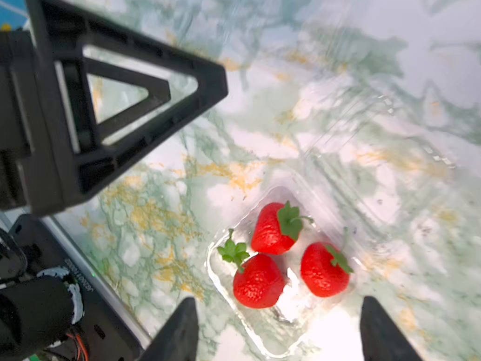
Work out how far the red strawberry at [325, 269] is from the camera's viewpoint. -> ~23.6 centimetres
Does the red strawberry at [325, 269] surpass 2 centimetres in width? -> yes
